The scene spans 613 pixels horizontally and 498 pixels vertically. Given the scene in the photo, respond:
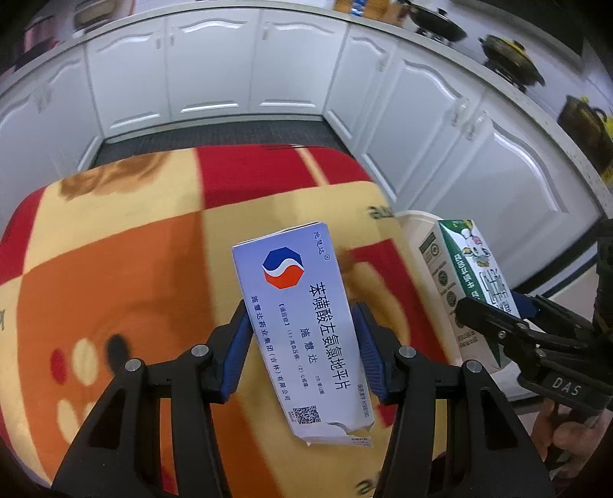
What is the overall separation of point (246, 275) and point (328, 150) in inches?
10.05

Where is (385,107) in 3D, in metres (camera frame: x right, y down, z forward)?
(0.340, -0.589, 0.801)

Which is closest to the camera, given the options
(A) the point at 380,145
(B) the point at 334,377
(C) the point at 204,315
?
(B) the point at 334,377

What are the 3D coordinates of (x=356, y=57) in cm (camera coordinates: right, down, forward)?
(26.3, -94.2, 84.5)

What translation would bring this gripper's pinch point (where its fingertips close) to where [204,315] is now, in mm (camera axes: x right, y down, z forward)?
(-73, 13, 29)

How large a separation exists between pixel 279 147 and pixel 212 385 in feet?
0.92

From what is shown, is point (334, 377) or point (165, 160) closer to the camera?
point (334, 377)

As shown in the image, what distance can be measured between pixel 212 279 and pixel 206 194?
3.66 inches

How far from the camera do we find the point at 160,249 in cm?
17.8

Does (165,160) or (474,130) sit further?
(474,130)

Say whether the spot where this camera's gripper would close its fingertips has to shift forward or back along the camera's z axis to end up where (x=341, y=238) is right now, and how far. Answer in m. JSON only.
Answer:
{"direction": "forward", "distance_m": 0.090}

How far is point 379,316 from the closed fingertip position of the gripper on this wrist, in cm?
8.7

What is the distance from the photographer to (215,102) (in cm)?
104.7

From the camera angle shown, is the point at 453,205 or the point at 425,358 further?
the point at 453,205

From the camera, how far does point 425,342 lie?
179 mm

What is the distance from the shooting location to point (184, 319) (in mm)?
154

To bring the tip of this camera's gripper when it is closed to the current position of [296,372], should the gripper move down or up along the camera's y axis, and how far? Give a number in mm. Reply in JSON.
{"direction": "down", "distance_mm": 23}

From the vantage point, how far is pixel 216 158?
9.85 inches

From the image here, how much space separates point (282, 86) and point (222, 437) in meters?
1.42

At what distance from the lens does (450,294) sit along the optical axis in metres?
0.13

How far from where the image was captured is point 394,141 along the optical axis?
0.81 m

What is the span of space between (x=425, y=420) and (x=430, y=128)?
835 mm

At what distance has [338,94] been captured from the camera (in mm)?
1103

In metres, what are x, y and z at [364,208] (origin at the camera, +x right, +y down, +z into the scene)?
(0.067, -0.045, 0.249)

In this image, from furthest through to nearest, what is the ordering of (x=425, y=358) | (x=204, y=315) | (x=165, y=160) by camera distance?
(x=165, y=160), (x=204, y=315), (x=425, y=358)

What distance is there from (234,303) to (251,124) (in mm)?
1310

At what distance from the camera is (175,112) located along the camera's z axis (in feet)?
3.28
